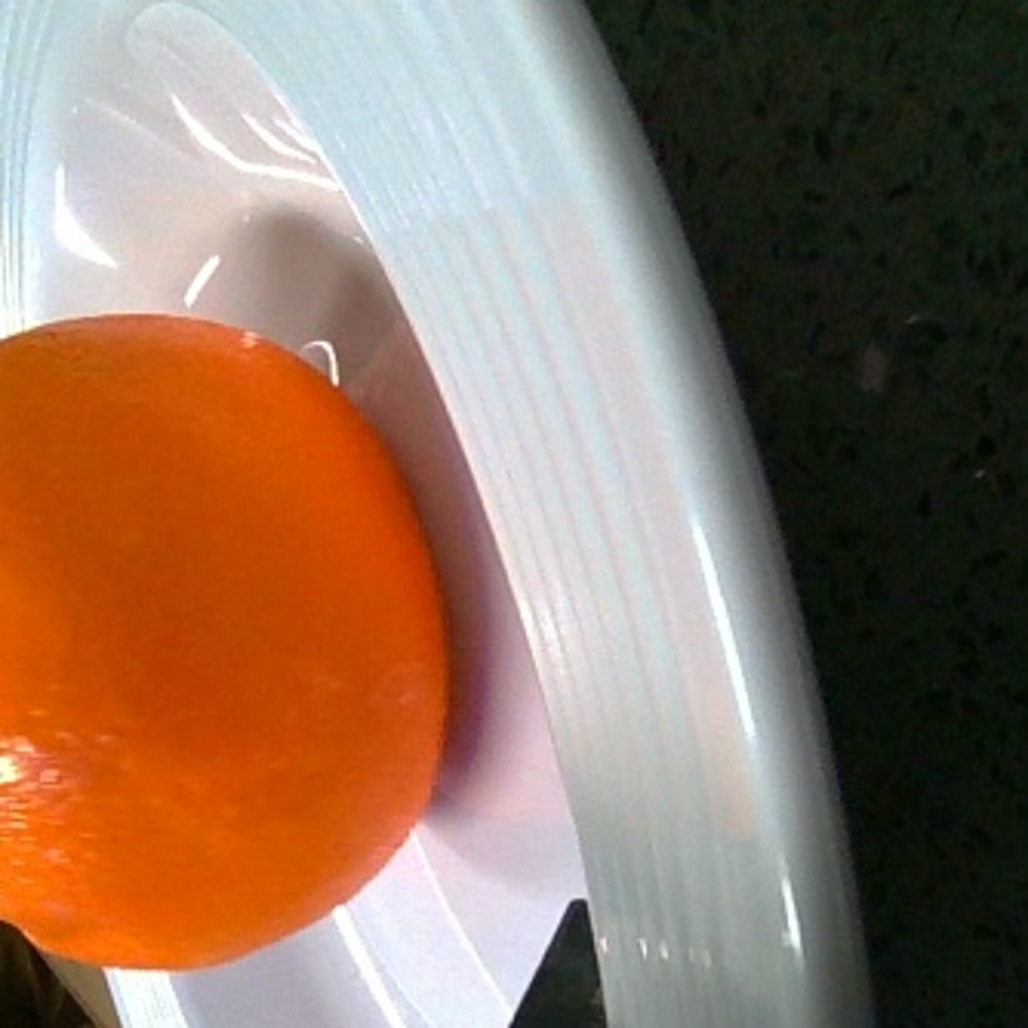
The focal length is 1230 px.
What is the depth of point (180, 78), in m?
0.127
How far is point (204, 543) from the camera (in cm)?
11.6
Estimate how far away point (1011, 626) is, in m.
0.091
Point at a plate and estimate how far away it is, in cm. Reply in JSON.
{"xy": [340, 136], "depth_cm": 7.5}
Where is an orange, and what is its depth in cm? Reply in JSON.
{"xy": [155, 577], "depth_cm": 11.3}
